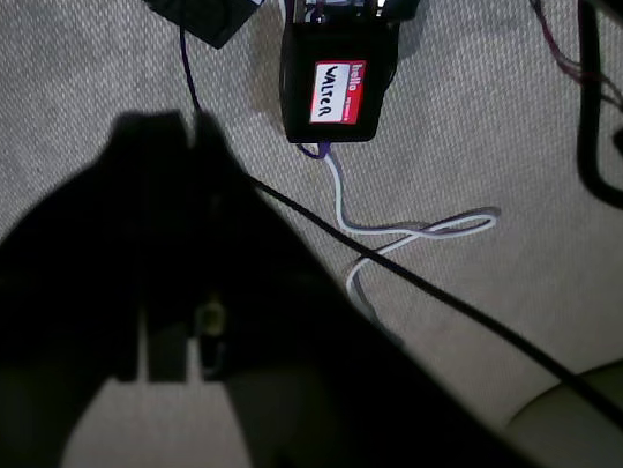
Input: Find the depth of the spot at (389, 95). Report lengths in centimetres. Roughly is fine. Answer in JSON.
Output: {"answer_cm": 84}
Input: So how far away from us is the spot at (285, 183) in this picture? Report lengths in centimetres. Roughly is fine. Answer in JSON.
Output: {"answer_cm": 89}
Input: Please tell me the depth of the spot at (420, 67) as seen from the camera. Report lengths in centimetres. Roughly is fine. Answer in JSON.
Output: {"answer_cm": 82}
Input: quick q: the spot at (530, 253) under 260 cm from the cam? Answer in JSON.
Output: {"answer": true}
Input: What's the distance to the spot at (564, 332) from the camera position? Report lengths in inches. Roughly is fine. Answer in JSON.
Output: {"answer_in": 48}
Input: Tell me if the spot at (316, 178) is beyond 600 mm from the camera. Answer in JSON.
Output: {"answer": true}
